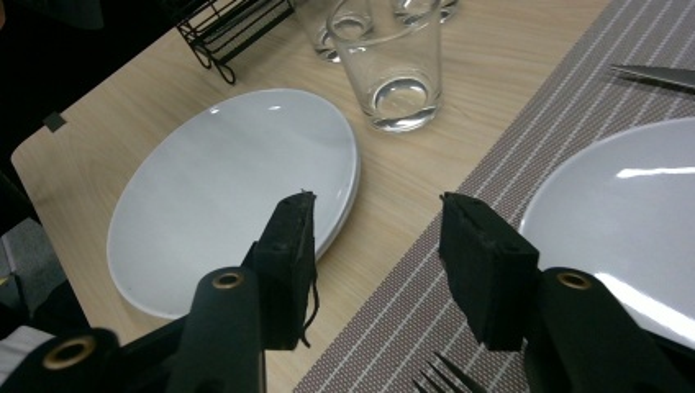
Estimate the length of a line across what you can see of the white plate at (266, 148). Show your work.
True span ~ 20.0 cm
Edge pixels: (108, 249), (355, 142)
Span in pixels = sqrt((355 - 108)**2 + (249 - 142)**2) = 269 px
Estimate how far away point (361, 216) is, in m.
0.24
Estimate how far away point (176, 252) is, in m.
0.26
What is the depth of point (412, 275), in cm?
21.0
